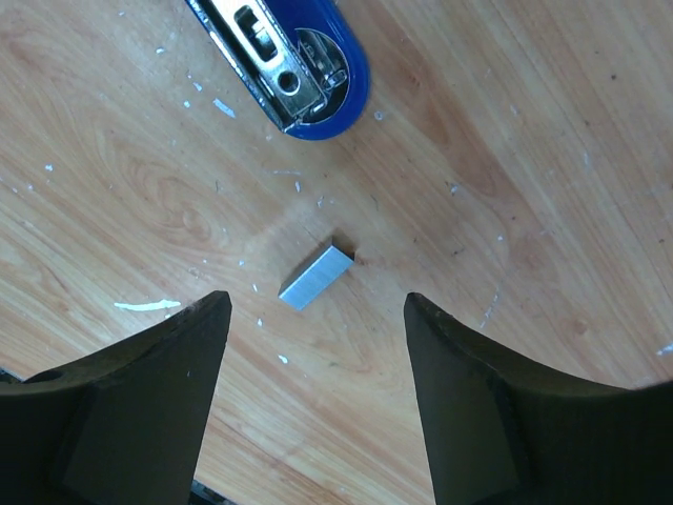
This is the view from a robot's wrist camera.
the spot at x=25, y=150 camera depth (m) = 0.16
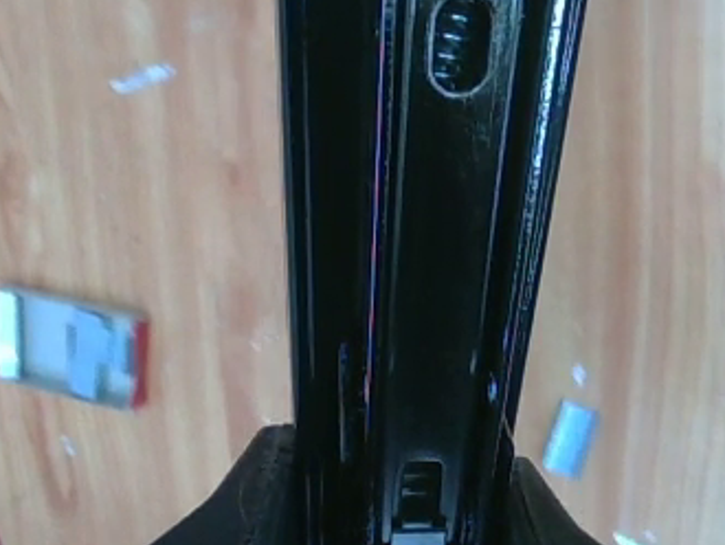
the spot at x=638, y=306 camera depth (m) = 0.27
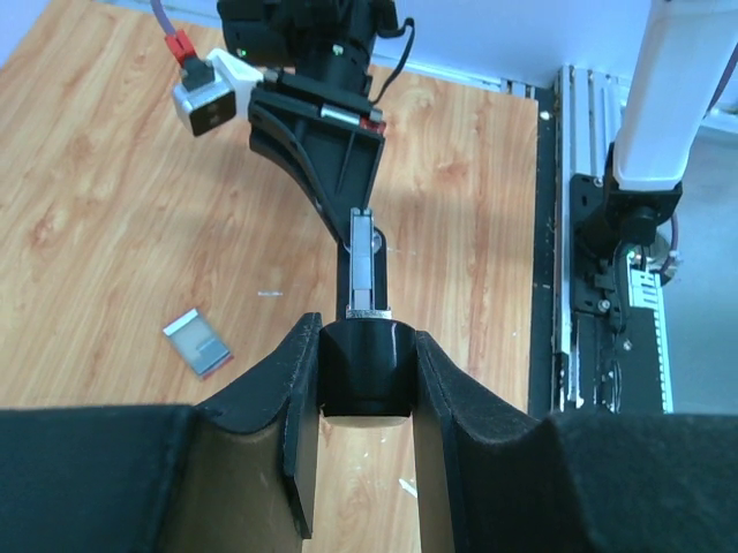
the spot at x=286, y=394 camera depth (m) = 0.08
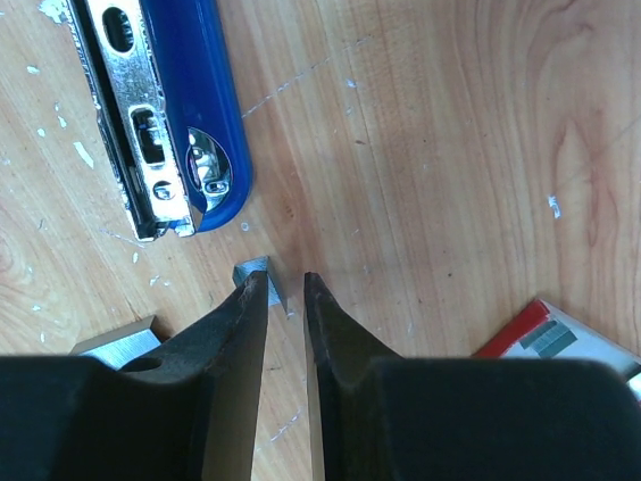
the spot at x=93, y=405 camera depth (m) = 0.03
